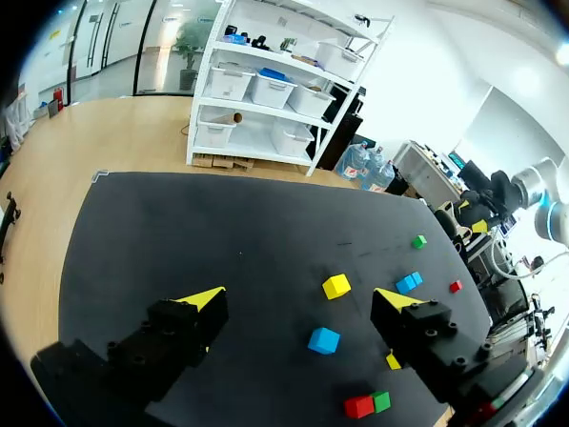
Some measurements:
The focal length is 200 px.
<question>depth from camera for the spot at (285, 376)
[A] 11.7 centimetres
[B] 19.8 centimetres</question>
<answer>[B] 19.8 centimetres</answer>
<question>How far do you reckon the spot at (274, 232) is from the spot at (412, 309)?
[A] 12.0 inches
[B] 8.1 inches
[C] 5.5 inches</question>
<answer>[A] 12.0 inches</answer>
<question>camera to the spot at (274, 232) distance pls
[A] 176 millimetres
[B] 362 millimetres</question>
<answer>[B] 362 millimetres</answer>
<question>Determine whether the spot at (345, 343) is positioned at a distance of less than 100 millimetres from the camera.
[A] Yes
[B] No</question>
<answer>[B] No</answer>
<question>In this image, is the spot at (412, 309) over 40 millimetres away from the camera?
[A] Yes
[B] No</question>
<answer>[A] Yes</answer>
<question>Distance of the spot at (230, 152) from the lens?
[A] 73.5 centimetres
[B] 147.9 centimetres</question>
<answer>[B] 147.9 centimetres</answer>
